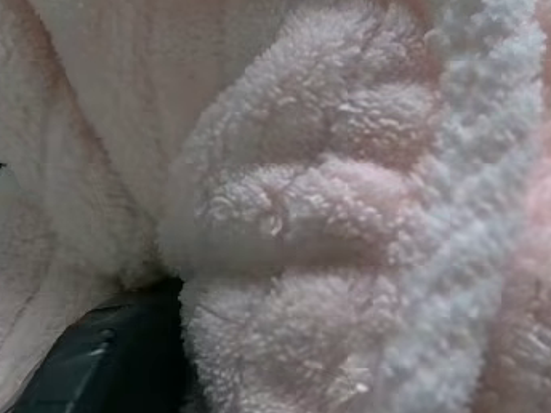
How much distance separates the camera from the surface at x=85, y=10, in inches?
3.2

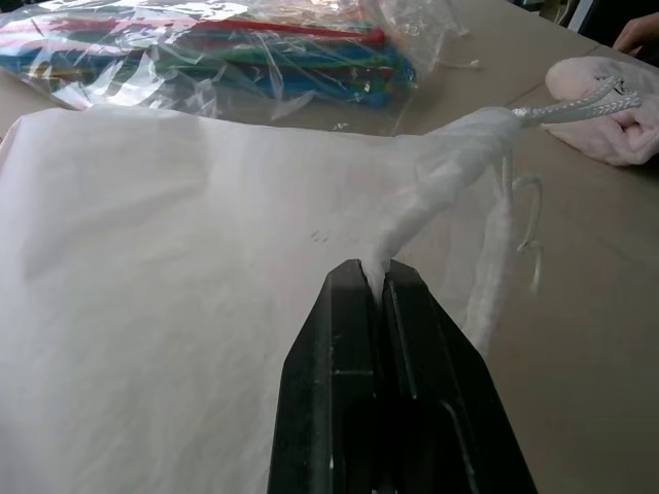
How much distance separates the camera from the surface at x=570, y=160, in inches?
12.9

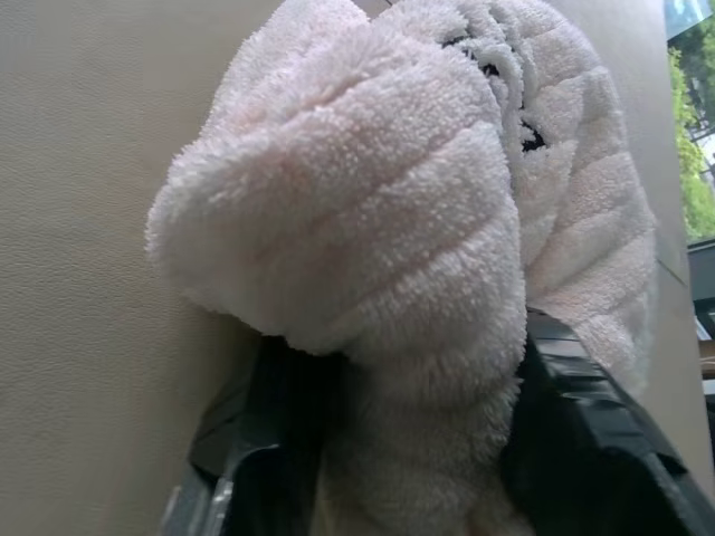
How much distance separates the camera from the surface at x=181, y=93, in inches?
3.9

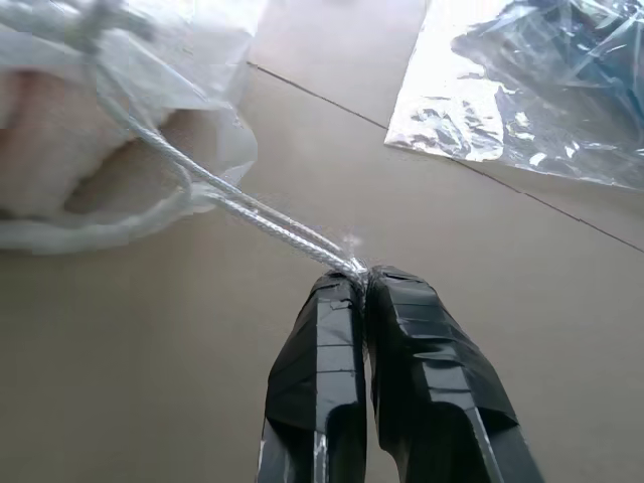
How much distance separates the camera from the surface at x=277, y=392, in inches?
2.4

